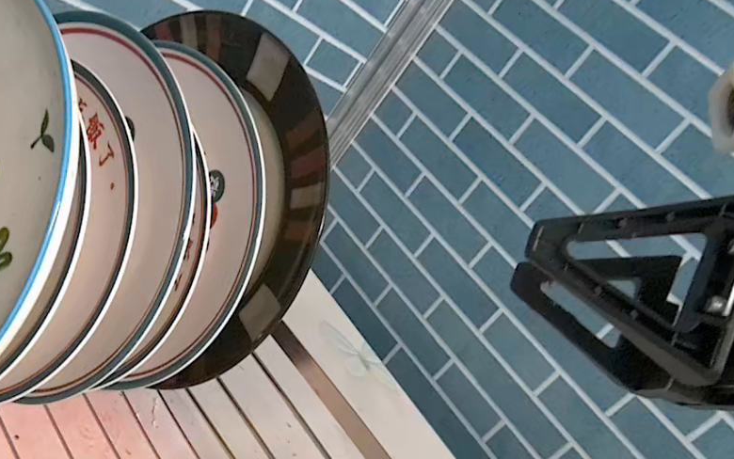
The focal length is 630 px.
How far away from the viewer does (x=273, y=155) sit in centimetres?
36.8

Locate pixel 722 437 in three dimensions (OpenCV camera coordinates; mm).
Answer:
(339, 196, 666)

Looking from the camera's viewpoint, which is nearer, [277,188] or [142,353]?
[142,353]

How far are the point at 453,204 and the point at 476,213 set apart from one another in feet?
0.11

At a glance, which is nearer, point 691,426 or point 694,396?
point 694,396

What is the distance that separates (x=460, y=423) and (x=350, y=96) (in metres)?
0.42

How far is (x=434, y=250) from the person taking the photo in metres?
0.83

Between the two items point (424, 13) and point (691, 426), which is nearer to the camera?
point (691, 426)

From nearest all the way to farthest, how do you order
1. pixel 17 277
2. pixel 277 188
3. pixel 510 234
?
pixel 17 277 < pixel 277 188 < pixel 510 234

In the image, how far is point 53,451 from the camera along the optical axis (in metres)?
0.34

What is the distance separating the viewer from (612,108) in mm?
759

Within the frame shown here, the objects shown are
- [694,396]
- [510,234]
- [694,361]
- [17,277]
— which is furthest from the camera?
[510,234]

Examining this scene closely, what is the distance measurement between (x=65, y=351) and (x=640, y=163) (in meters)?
0.64

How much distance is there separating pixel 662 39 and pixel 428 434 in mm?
443

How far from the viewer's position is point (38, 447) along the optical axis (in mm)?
334

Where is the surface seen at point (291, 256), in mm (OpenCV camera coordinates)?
(-46, 16, 360)

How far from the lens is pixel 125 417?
402 mm

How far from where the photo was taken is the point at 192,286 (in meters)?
0.32

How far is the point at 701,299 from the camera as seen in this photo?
0.807ft

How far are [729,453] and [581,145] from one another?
0.33m

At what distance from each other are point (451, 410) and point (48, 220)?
2.149 feet

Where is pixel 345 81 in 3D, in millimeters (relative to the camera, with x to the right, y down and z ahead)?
(-38, -173, 883)

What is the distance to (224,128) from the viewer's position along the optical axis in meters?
0.34
